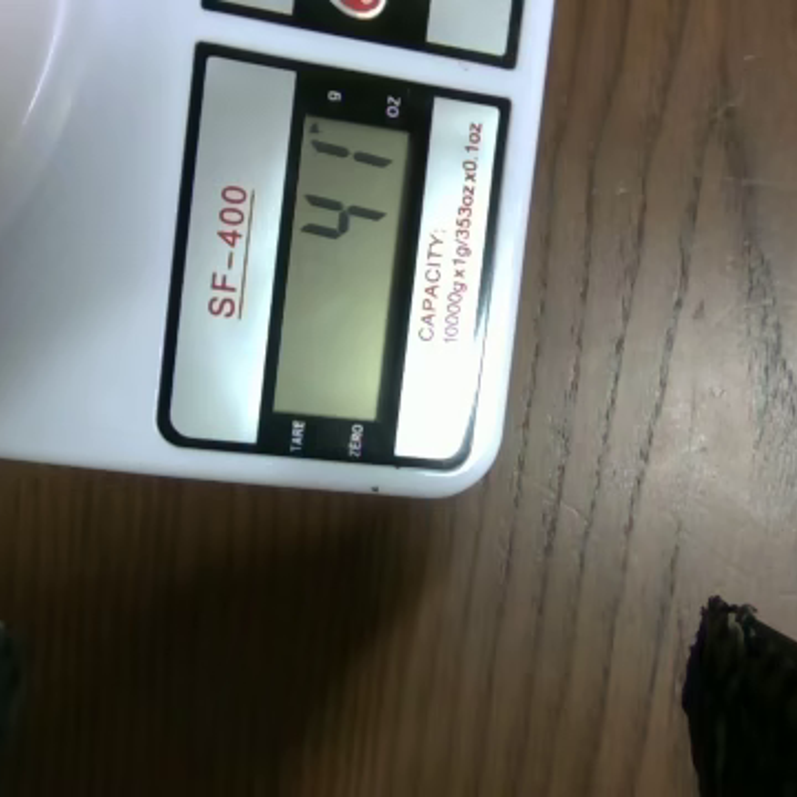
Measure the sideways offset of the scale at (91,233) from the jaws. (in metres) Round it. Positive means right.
-0.04
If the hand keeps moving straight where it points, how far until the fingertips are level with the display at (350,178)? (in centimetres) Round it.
6
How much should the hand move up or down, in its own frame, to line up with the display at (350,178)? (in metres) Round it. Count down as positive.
-0.05
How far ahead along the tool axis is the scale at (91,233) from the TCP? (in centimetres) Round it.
5
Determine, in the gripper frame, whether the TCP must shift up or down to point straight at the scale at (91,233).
up
